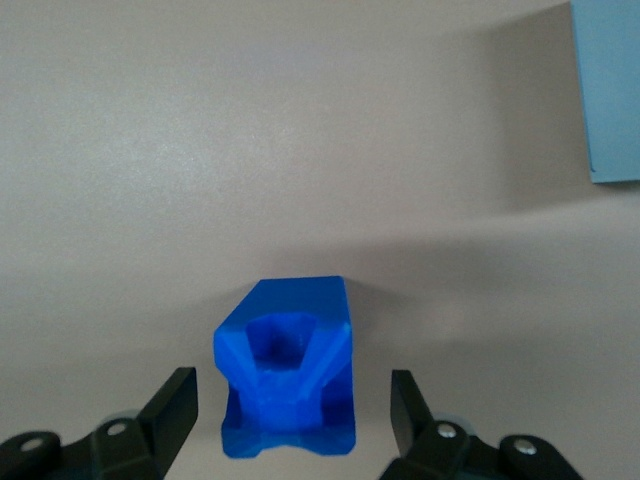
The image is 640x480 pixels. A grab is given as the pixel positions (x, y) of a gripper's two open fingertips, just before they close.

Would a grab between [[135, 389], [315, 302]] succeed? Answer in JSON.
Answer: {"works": false, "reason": "finger_hits_object"}

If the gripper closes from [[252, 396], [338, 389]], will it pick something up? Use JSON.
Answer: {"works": false, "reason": "too_narrow"}

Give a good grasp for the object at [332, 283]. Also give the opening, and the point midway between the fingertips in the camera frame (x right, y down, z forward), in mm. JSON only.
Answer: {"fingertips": [[201, 362], [381, 356]], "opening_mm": 69, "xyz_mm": [-13, 46, 147]}

